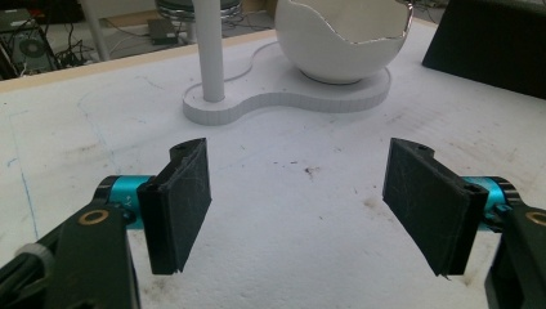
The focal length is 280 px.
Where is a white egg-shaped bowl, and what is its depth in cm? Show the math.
Location: (321, 48)
Edges: (278, 41), (403, 41)
Size in pixels = 403 - 278 = 125 px
True size ≈ 11.9 cm
Distance from the camera = focal length * true size / size in pixels = 280 * 11.9 / 125 = 26.7 cm
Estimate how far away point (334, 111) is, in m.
0.285
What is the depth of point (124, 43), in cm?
189.7
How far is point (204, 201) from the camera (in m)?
0.105
